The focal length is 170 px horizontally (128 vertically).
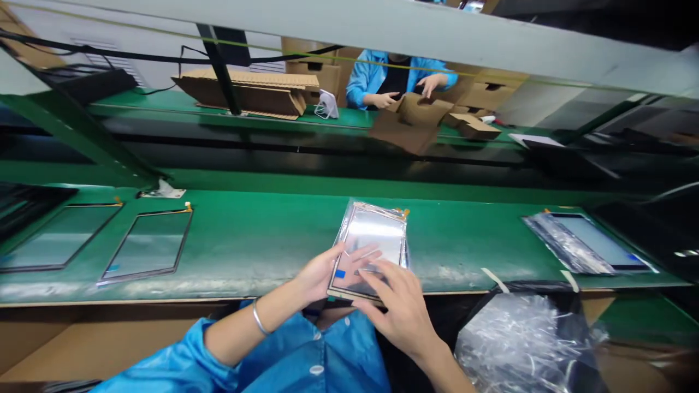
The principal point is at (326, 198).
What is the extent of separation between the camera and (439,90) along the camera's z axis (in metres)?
1.106

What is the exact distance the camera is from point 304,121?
95.3 cm

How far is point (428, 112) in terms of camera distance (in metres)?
0.889

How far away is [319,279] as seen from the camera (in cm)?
24.9

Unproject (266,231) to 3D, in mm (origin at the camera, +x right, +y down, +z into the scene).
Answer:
(-150, 110, 433)

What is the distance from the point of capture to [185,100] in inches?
35.18

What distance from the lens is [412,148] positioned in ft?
2.717

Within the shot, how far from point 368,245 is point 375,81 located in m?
1.435

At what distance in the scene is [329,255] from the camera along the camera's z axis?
0.264 meters

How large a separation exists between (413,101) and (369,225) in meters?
1.042

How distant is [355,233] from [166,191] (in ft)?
1.696

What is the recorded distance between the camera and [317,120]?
97.3 centimetres

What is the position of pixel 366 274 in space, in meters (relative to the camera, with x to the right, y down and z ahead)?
(0.059, 0.153, 0.261)

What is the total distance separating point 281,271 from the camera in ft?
1.209

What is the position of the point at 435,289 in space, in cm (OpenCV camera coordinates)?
(24.8, 28.1, 40.0)

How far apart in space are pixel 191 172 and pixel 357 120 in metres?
1.029
